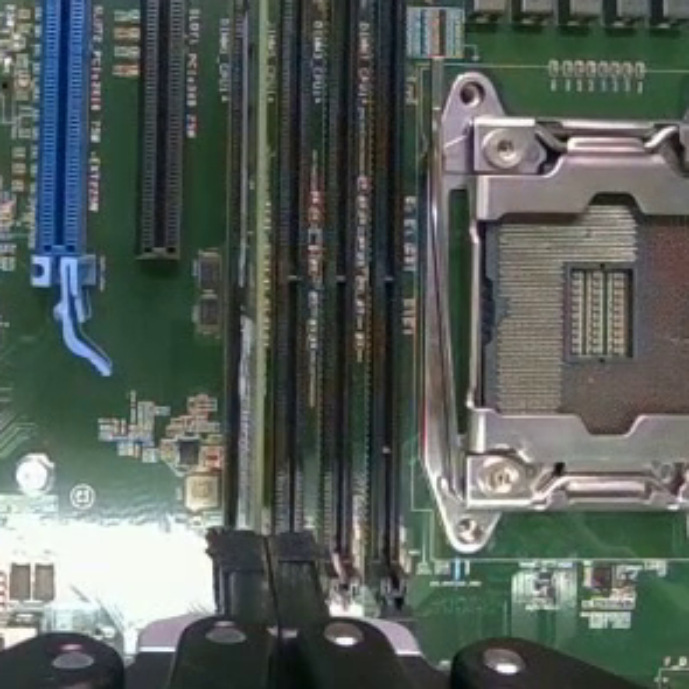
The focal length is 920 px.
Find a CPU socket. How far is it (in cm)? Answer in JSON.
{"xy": [613, 309], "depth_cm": 19.9}
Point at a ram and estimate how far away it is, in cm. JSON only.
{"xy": [262, 211], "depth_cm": 19.6}
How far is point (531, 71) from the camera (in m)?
0.202
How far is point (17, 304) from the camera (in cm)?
19.6
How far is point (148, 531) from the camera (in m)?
0.195
